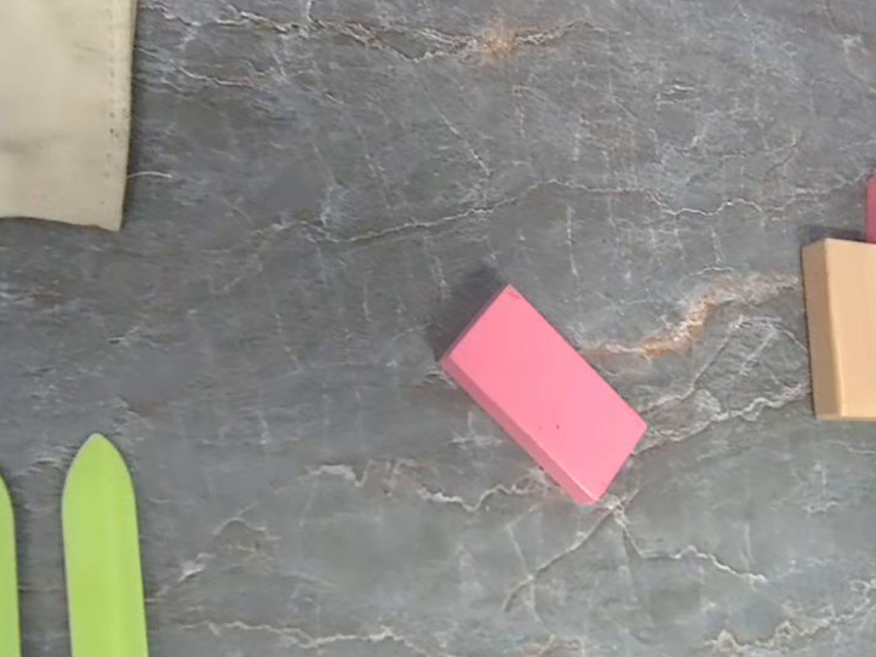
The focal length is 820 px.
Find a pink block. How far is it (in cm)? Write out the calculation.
Location: (516, 367)
Endpoints: (473, 323), (619, 468)
Size in pixels = √((619 - 473)² + (468 - 323)²) = 206 px
Real size ≈ 6.0 cm
Distance from the camera = focal length · real size / size in pixels = 820 · 6.0 / 206 = 23.9 cm
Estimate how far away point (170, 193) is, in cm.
22.9
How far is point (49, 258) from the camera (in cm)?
21.5
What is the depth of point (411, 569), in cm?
23.1
